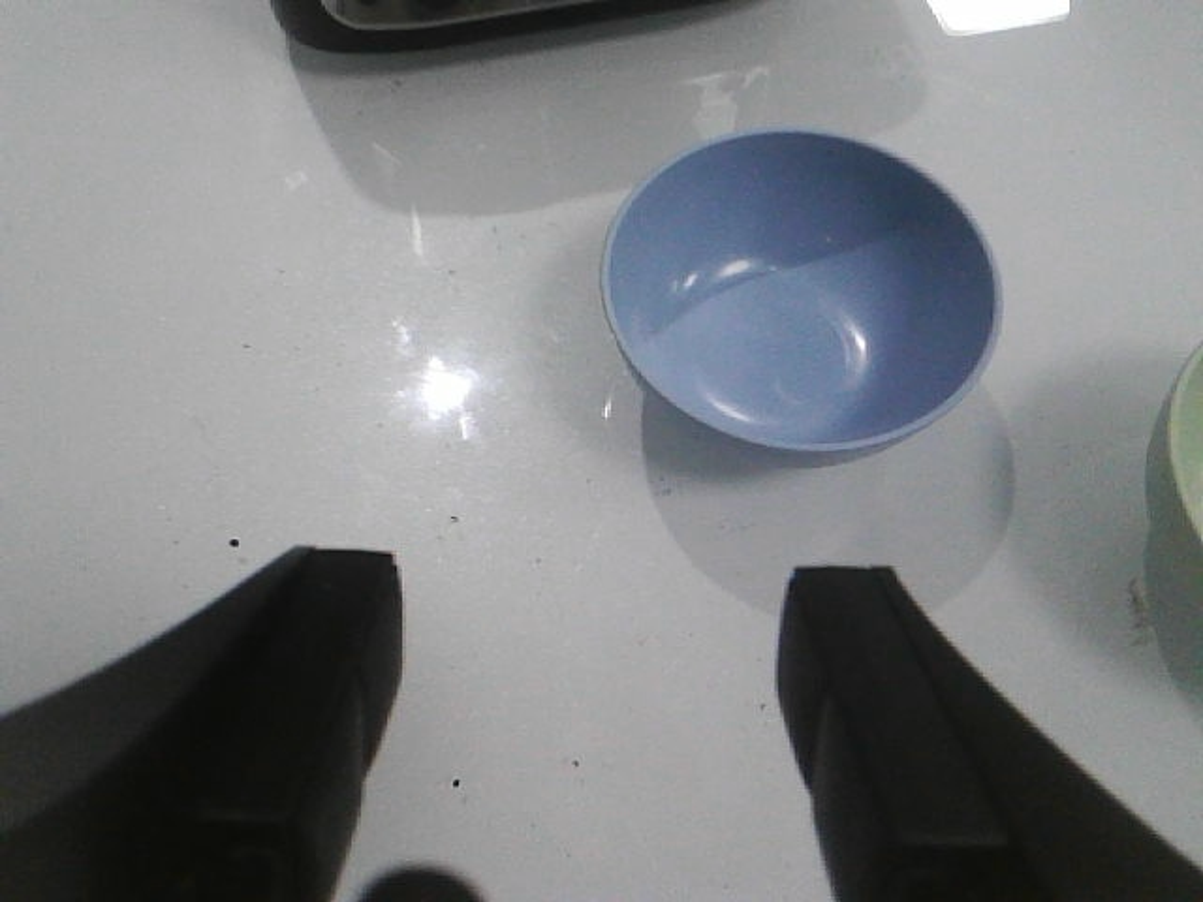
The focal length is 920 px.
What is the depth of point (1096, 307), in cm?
36.8
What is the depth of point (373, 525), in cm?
33.1
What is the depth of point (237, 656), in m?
0.087
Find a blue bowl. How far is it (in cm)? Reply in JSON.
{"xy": [801, 284], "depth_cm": 37.0}
